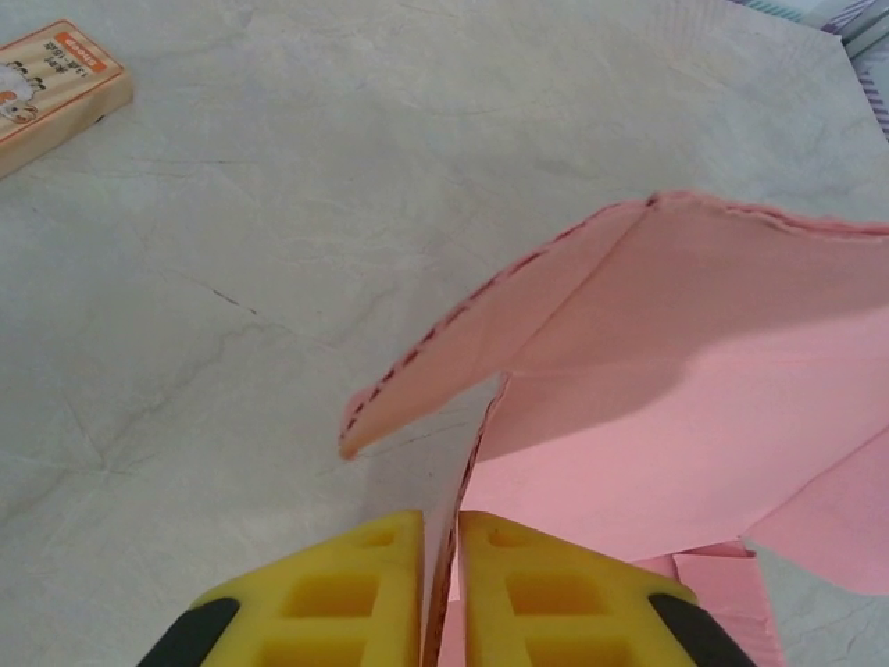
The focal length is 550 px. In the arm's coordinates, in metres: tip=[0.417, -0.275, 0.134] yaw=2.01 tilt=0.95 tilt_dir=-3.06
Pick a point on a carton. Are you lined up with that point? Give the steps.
Carton: pixel (49, 81)
Spot straight below the gripper: (295, 556)
Gap right in the picture ≈ -0.102 m
Gap up in the picture ≈ 0.149 m
Picture right, in the arm's axes = (cos(yaw), sin(yaw)) = (cos(2.01), sin(2.01)) = (-0.425, 0.905)
Picture up, in the arm's axes = (-sin(yaw), cos(yaw)) = (-0.905, -0.425)
Move = gap right * picture right + gap up * picture up = -0.102 * (-0.425, 0.905) + 0.149 * (-0.905, -0.425) = (-0.091, -0.156) m
Target = tip + move = (0.417, -0.275) + (-0.091, -0.156) = (0.326, -0.431) m
Length of the move = sqrt((-0.091)^2 + (-0.156)^2) = 0.181 m
Lined up (within 0.02 m)? 0.181 >= 0.02, so no
